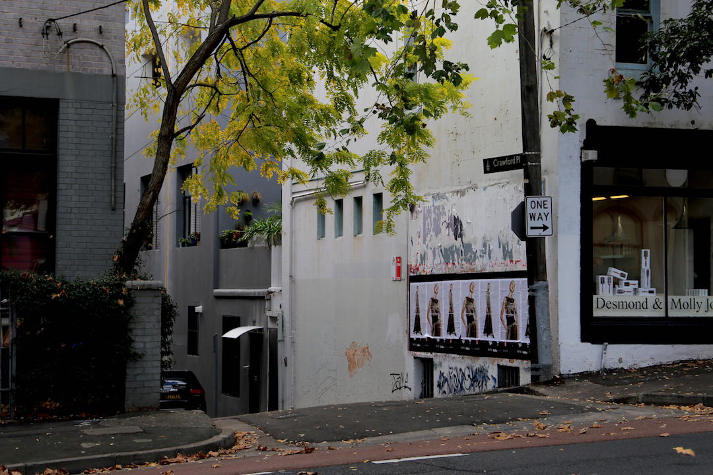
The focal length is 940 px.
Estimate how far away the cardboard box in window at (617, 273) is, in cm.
1612.5
